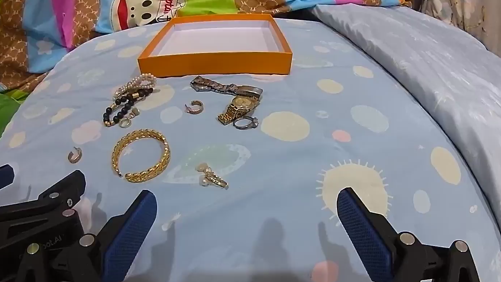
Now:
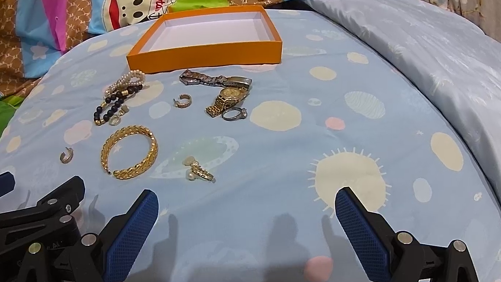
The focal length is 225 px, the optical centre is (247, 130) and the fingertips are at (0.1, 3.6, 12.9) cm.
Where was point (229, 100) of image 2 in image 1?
[241, 109]
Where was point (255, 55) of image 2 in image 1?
[265, 65]
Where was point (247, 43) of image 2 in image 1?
[258, 53]
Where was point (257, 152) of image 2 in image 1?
[268, 161]
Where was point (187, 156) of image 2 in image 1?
[200, 162]
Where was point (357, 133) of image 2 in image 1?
[362, 146]
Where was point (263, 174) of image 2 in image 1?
[273, 182]
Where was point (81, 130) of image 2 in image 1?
[89, 130]
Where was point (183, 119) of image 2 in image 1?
[194, 125]
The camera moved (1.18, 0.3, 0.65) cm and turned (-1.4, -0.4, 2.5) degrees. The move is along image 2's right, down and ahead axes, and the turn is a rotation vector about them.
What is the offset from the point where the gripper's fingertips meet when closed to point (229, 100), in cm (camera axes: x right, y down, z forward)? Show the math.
In image 1: (241, 109)
Lens distortion: small
With the camera's turn undone = (241, 109) rotated by (1.4, 0.4, -2.5) degrees = (242, 104)
Parallax in x = 242 - 229 = 13 px
Pixels from centre = 242 - 247 = -5 px
Depth = (focal length × move right - pixels from centre × move ahead) / parallax = (225 × 1.18 - (-5) × 0.65) / 13 = (265.5 - (-3.25)) / 13 = 268.75 / 13 = 20.7 cm
Right of the camera = (x - centre x) × depth / focal length = (229 - 247) × 20.7 / 225 = -1.7 cm
Down from the camera = (y - centre y) × depth / focal length = (100 - 130) × 20.7 / 225 = -2.8 cm
From the fingertips = (right, down, depth) - fingertips = (-1.7, -2.8, 20.7) - (0.1, 3.6, 12.9) = (-1.8, -6.4, 7.8) cm
Between the fingers? no
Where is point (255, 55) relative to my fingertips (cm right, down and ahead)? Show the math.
In image 1: (265, 65)
Lens distortion: small
With the camera's turn undone = (265, 65) rotated by (1.4, 0.4, -2.5) degrees = (264, 58)
Parallax in x = 264 - 255 = 9 px, too small to triangulate
Depth ≈ 27.6 cm
Right of the camera ≈ 1.0 cm
Down from the camera ≈ -9.6 cm
From the fingertips = (right, down, depth) - fingertips = (1.0, -9.6, 27.6) - (0.1, 3.6, 12.9) = (0.9, -13.2, 14.7) cm
Between the fingers? no
